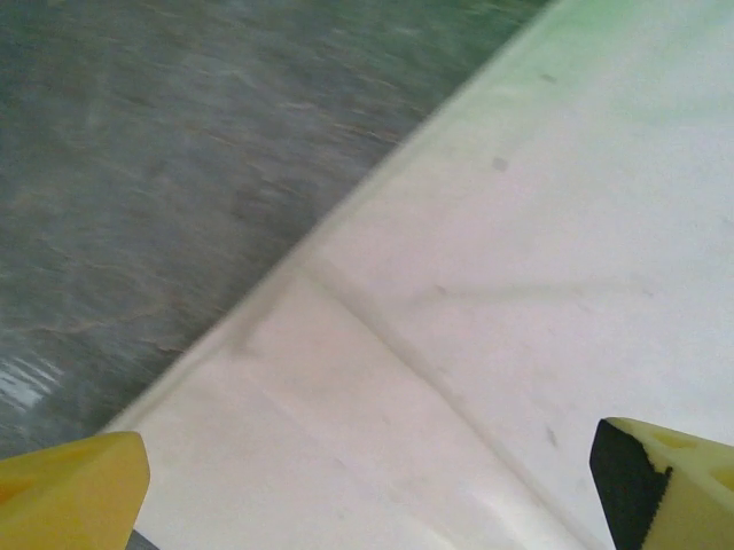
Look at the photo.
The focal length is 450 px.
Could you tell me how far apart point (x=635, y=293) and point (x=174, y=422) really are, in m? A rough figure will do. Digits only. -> 0.20
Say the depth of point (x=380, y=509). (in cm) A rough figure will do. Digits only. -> 19
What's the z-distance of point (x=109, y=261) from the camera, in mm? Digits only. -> 155
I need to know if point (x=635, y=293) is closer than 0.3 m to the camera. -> yes
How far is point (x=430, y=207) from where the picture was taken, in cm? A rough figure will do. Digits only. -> 17
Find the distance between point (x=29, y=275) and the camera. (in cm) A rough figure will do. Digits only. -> 15
